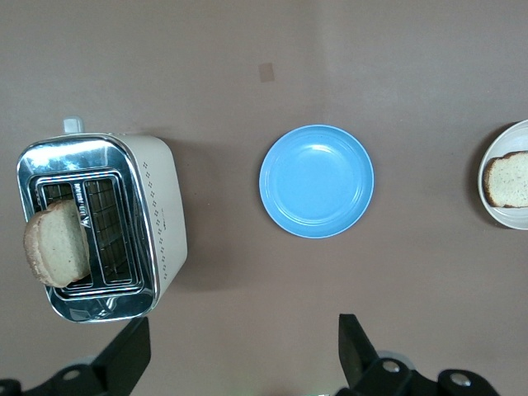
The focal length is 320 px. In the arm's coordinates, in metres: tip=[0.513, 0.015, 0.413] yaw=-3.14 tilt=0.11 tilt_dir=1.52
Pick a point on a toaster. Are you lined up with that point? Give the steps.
Toaster: pixel (120, 177)
Where the gripper would land: (262, 191)
Offset right in the picture ~ -0.170 m
Offset up in the picture ~ 0.046 m
Picture right, in the arm's axes = (cos(yaw), sin(yaw)) = (cos(-3.14), sin(-3.14)) = (-1.000, -0.002)
Picture up, in the arm's axes = (-sin(yaw), cos(yaw)) = (0.002, -1.000)
Move = offset right * picture right + offset up * picture up = -0.170 * (-1.000, -0.002) + 0.046 * (0.002, -1.000) = (0.170, -0.046) m
New position = tip + move = (0.513, 0.015) + (0.170, -0.046) = (0.683, -0.031) m
Distance to move = sqrt(0.170**2 + (-0.046)**2) = 0.176 m
Lined up (within 0.02 m)? 0.176 >= 0.02, so no
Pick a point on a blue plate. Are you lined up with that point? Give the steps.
Blue plate: pixel (316, 183)
Where the gripper would land: (262, 191)
Offset right in the picture ~ 0.096 m
Offset up in the picture ~ 0.010 m
Picture right, in the arm's axes = (cos(yaw), sin(yaw)) = (cos(-3.14), sin(-3.14)) = (-1.000, -0.002)
Picture up, in the arm's axes = (-sin(yaw), cos(yaw)) = (0.002, -1.000)
Move = offset right * picture right + offset up * picture up = 0.096 * (-1.000, -0.002) + 0.010 * (0.002, -1.000) = (-0.096, -0.010) m
New position = tip + move = (0.513, 0.015) + (-0.096, -0.010) = (0.417, 0.005) m
Distance to move = sqrt((-0.096)**2 + (-0.010)**2) = 0.097 m
Lined up (within 0.02 m)? 0.097 >= 0.02, so no
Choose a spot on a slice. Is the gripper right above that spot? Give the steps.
Slice: pixel (55, 242)
Where the gripper would land: (262, 191)
Offset right in the picture ~ -0.246 m
Offset up in the picture ~ -0.029 m
Picture right, in the arm's axes = (cos(yaw), sin(yaw)) = (cos(-3.14), sin(-3.14)) = (-1.000, -0.002)
Picture up, in the arm's axes = (-sin(yaw), cos(yaw)) = (0.002, -1.000)
Move = offset right * picture right + offset up * picture up = -0.246 * (-1.000, -0.002) + (-0.029) * (0.002, -1.000) = (0.246, 0.029) m
New position = tip + move = (0.513, 0.015) + (0.246, 0.029) = (0.759, 0.044) m
Distance to move = sqrt(0.246**2 + 0.029**2) = 0.248 m
Lined up (within 0.02 m)? 0.248 >= 0.02, so no
